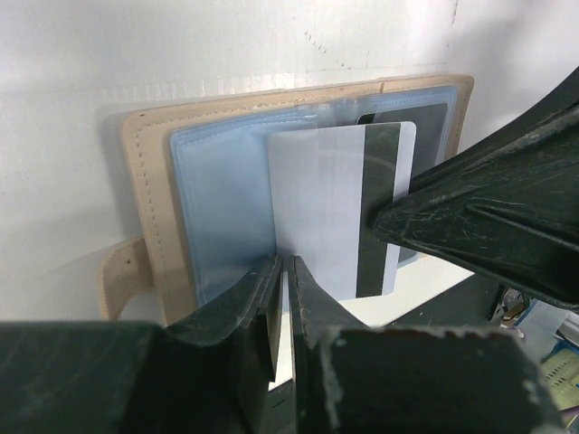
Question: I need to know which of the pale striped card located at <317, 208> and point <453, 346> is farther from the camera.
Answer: The pale striped card located at <317, 208> is the farther one.

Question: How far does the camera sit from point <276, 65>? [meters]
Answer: I'd say 0.117 m.

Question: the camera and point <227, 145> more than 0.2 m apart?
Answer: no

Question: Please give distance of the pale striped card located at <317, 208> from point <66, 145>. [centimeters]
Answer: My estimate is 8.6 cm.

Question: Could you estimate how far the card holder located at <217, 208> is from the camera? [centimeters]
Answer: Estimated at 12.4 cm.

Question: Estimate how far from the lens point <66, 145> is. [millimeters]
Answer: 94 mm from the camera.

